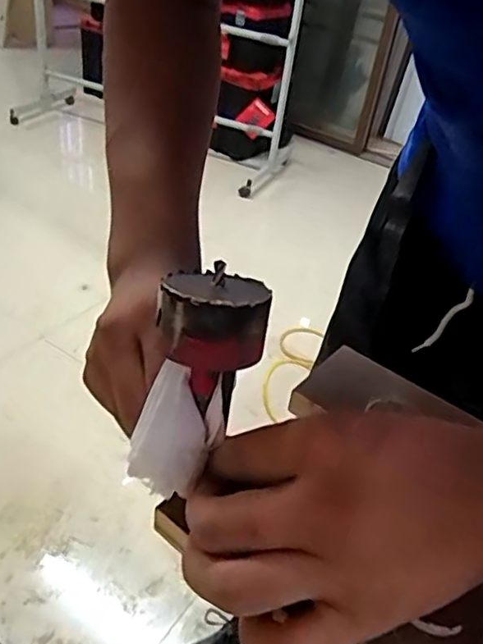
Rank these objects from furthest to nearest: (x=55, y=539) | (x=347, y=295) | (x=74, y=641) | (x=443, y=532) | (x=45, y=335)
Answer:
1. (x=45, y=335)
2. (x=55, y=539)
3. (x=74, y=641)
4. (x=347, y=295)
5. (x=443, y=532)

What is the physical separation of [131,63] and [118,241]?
0.401ft

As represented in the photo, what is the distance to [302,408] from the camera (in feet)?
1.117

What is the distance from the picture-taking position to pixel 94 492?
4.363ft

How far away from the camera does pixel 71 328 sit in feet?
5.882

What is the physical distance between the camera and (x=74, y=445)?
1423mm

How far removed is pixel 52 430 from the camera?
1.444 meters

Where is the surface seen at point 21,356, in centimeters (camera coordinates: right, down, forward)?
(-61.2, 9.6, 163.7)

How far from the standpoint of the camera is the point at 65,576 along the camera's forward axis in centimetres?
116.4

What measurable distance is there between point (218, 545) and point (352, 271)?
1.385 ft

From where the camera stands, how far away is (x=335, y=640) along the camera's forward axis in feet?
0.696

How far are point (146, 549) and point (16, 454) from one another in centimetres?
39.4

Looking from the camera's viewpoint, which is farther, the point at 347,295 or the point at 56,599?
the point at 56,599

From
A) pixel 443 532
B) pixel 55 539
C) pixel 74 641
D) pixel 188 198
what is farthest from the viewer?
pixel 55 539

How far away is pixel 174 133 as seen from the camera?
0.393 m

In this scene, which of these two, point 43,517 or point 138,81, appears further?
point 43,517

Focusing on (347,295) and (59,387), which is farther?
(59,387)

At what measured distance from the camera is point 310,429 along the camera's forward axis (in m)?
0.228

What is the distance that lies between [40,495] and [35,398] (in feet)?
0.995

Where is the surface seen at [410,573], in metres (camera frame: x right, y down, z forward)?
(0.062, 0.093, 0.220)

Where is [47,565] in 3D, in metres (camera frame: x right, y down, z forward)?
(-0.385, 0.484, 1.173)

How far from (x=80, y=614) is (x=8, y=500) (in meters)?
0.302

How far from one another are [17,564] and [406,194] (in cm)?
105.4
